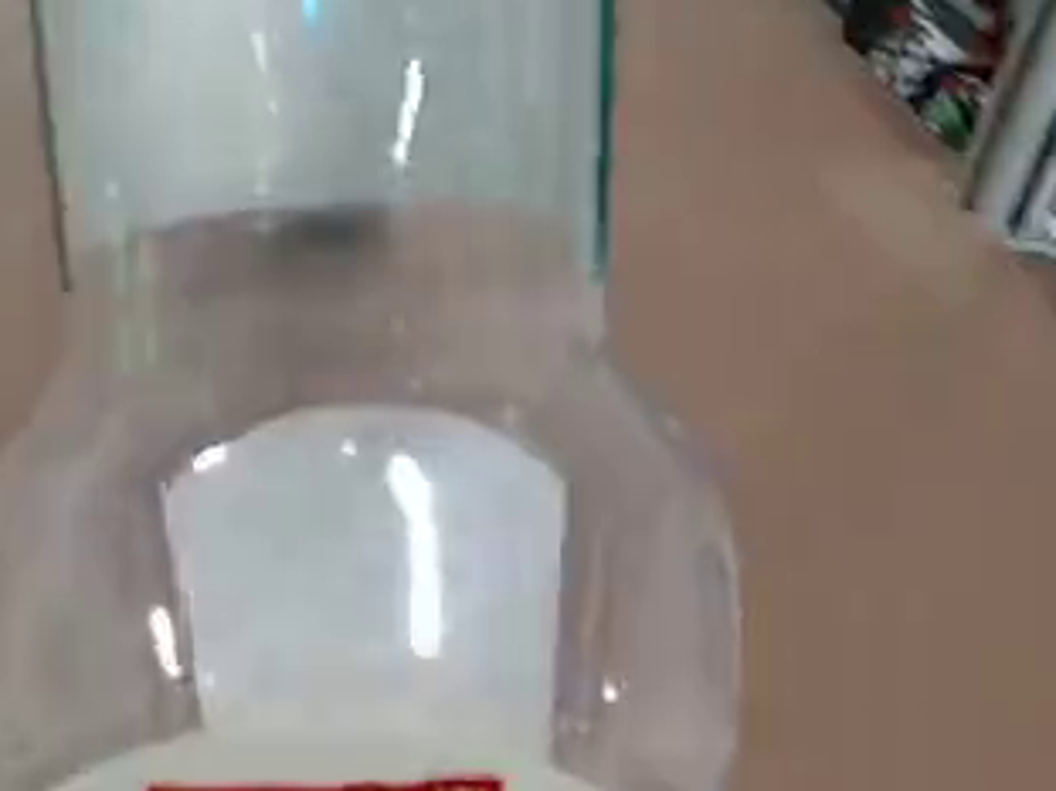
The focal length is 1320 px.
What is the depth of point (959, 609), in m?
0.467
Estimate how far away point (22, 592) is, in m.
0.113
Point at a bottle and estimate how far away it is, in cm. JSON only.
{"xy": [341, 595], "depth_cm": 10.4}
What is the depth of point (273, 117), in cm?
11.1
